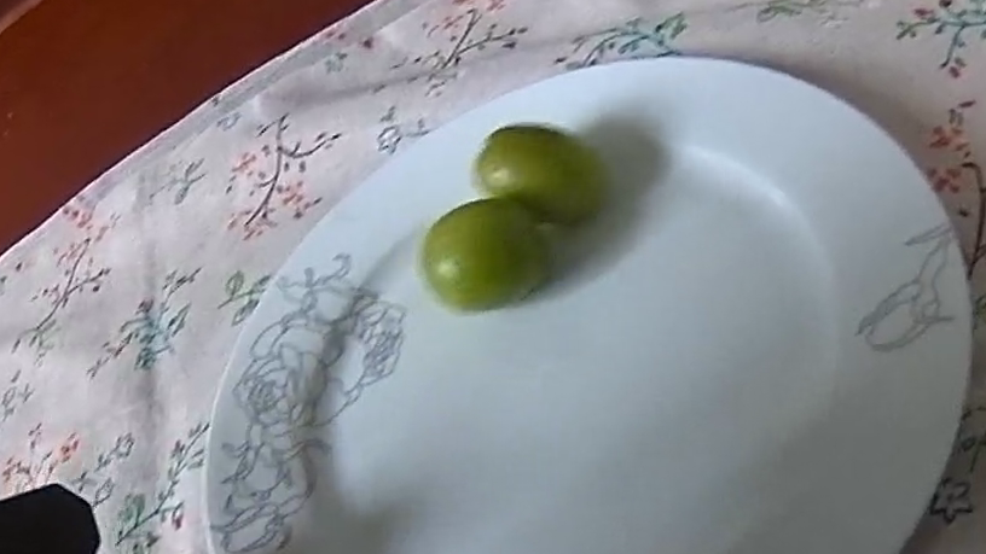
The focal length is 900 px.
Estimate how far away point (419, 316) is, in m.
0.262
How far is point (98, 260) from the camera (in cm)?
37.5
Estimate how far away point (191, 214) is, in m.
0.353
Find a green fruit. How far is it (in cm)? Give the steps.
Pixel: (551, 173)
Endpoints: (484, 144), (604, 199)
Apparent size = √((604 - 484)² + (199 - 144)²) = 132 px
True size ≈ 3.7 cm
Distance from the camera = focal length · true size / apparent size = 900 · 3.7 / 132 = 25.2 cm
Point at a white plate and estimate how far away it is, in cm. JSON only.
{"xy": [726, 402], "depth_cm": 20.3}
